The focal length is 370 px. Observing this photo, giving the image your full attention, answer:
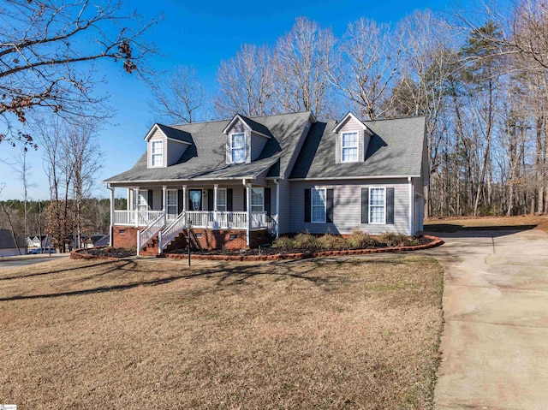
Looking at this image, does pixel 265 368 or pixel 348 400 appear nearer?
pixel 348 400

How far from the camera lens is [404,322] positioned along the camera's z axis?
6.00m

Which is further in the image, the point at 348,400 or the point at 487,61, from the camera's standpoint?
the point at 487,61

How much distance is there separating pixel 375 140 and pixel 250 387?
1533 cm

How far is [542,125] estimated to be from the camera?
27.0 meters

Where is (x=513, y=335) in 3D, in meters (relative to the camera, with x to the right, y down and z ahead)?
(3.43, 1.86, 5.23)

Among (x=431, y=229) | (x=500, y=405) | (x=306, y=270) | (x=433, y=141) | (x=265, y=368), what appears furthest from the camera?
(x=433, y=141)

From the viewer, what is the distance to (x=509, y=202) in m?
34.7

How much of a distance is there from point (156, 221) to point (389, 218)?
10047 mm

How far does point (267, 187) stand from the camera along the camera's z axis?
1702cm

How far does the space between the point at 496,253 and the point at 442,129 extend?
2734 cm

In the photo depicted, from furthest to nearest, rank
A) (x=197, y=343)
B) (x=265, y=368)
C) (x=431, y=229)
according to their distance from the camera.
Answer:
(x=431, y=229) → (x=197, y=343) → (x=265, y=368)

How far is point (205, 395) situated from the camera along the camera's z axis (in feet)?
12.9

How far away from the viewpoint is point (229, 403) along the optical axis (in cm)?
374

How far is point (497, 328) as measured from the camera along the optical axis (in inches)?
217

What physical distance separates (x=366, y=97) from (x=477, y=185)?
16.9m

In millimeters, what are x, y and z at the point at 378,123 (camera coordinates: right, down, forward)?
(5318, -4125, 18516)

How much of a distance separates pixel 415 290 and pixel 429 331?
2456mm

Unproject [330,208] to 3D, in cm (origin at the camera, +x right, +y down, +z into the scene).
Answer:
(261, 16, 1673)

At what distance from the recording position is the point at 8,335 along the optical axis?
6402 mm

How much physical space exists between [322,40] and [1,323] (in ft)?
101

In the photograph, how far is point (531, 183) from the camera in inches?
997

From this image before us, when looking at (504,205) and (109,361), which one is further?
(504,205)
